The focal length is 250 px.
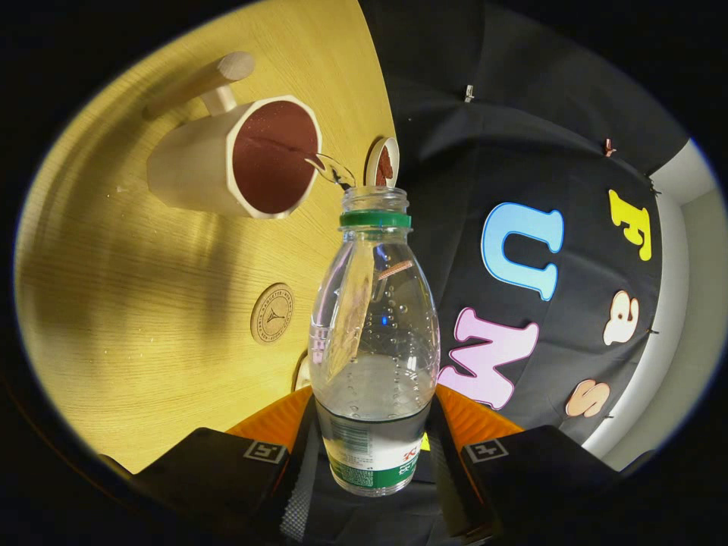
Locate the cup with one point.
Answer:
[241,155]

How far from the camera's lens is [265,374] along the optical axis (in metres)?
0.301

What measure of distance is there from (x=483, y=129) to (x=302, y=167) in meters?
0.976

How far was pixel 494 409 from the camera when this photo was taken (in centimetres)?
60.5

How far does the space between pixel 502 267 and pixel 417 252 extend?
270mm

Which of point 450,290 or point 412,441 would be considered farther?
point 450,290

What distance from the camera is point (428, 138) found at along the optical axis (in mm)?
810

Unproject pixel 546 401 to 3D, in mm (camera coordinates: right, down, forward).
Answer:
(623, 503, 567)

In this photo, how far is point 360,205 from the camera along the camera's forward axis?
101 mm

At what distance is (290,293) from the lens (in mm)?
348

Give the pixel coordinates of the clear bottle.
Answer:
(374, 334)

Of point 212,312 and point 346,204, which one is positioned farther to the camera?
point 212,312

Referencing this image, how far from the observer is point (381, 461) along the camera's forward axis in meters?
0.089

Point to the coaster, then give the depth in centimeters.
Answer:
(272, 313), 30.6 centimeters

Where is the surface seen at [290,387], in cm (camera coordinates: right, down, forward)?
(-13.0, 22.4, 37.2)

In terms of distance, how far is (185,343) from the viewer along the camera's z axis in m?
0.177

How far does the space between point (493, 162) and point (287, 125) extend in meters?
0.867

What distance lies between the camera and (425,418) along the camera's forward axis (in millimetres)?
99

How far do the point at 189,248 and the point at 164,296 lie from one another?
0.175 ft

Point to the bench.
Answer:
[135, 288]
